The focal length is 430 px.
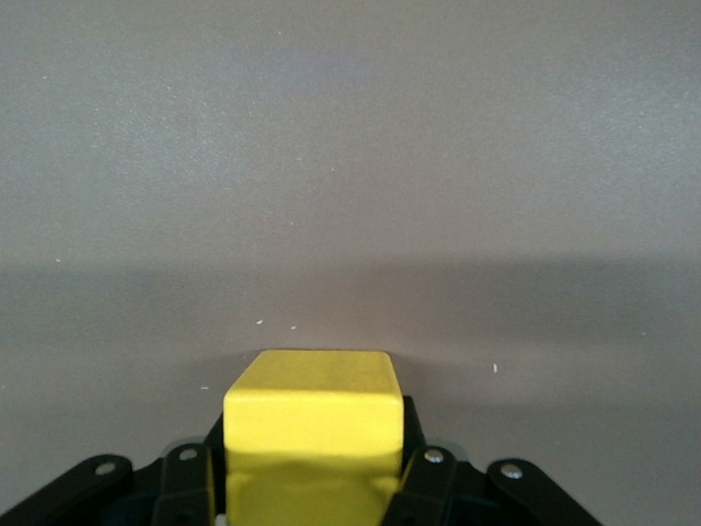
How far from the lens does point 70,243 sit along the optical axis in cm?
16.3

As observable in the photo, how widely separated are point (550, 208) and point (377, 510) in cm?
11.4

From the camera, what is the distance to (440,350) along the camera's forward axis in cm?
16.0

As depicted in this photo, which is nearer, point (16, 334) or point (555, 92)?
point (555, 92)

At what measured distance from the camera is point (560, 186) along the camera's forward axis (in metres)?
0.150

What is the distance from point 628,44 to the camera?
14.3 centimetres

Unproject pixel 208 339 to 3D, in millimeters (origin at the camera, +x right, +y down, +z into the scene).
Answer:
(-56, 29, 165)

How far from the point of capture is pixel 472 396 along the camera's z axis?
16.2 centimetres

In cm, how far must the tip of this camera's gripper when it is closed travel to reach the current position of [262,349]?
3.6

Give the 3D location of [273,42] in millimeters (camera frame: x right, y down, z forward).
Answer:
(-28, -79, 149)

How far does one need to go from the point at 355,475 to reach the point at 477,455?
0.069m

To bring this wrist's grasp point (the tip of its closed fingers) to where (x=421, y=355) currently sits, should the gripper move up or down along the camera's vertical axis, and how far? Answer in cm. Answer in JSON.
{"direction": "up", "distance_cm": 2.5}

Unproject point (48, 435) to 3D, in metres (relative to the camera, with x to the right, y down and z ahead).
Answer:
(-0.126, 0.071, 0.174)

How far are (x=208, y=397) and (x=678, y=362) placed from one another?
18.0cm

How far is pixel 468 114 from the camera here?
0.149 meters

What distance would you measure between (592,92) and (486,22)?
4.4 cm

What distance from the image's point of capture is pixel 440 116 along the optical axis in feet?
0.490

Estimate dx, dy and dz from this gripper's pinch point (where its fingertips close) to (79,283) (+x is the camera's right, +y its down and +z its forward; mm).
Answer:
(-96, -52, 1)

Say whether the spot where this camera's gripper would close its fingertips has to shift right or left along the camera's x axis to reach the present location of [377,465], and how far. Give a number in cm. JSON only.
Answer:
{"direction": "right", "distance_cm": 1.7}

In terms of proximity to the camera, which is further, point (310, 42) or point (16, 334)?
point (16, 334)

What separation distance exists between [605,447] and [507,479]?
86mm

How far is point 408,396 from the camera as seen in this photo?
6.14 inches

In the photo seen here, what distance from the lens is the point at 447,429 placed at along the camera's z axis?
0.164 m

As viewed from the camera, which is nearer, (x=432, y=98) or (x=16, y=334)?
(x=432, y=98)

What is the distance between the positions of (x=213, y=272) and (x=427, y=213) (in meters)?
0.083
